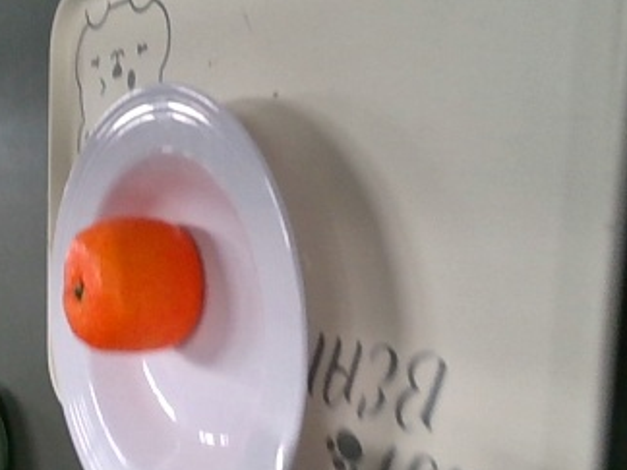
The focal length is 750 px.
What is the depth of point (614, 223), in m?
0.214
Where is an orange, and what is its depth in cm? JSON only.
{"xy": [134, 275], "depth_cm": 34.5}
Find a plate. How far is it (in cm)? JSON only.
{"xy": [184, 434], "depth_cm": 39.6}
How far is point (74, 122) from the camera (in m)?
0.490
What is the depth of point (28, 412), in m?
0.572
